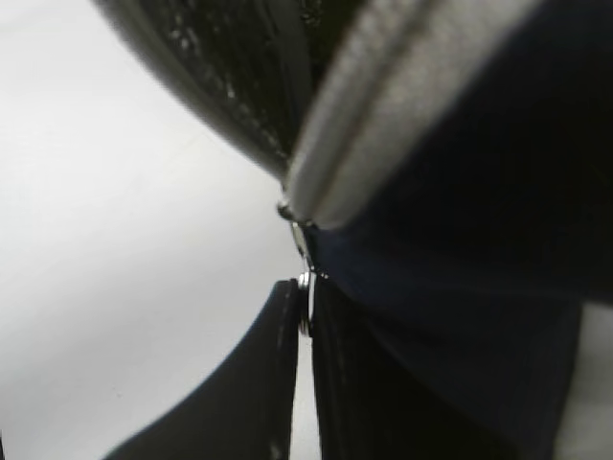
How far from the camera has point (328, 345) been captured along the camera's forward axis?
86 mm

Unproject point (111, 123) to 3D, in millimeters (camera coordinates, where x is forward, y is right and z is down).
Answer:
(250, -104, -47)

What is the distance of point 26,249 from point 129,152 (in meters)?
0.066

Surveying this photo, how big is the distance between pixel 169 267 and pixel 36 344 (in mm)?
64

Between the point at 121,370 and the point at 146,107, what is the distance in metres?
0.133

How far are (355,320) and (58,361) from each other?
0.520 feet

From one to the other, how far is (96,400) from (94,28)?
0.698 ft

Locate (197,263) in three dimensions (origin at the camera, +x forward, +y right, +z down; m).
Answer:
(0.206, -0.049, 0.022)

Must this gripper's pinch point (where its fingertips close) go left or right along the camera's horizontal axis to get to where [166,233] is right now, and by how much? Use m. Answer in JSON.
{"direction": "left", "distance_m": 0.064}

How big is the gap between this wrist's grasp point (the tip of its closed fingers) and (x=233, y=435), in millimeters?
62

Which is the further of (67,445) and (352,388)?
(67,445)

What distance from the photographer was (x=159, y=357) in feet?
0.626

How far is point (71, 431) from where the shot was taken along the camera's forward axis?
0.185 metres

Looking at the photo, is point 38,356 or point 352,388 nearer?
point 352,388

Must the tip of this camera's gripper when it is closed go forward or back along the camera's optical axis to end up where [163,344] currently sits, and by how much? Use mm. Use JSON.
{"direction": "forward", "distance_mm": 72}

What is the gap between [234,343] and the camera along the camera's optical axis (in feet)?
0.617

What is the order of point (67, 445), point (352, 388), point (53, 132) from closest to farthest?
1. point (352, 388)
2. point (67, 445)
3. point (53, 132)

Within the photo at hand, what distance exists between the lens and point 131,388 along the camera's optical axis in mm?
188

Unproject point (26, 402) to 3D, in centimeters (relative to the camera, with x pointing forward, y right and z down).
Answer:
(19.3, -11.5, 7.7)

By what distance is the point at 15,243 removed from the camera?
0.227m

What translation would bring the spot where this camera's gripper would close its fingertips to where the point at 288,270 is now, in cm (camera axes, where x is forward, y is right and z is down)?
(7.6, -0.7, -0.1)

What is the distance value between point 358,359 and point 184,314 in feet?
0.433

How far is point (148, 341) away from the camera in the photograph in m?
0.195

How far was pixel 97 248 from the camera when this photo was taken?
0.218 metres

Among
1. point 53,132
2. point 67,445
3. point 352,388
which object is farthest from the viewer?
point 53,132

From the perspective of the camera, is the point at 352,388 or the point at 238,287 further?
the point at 238,287

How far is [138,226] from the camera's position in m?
0.219
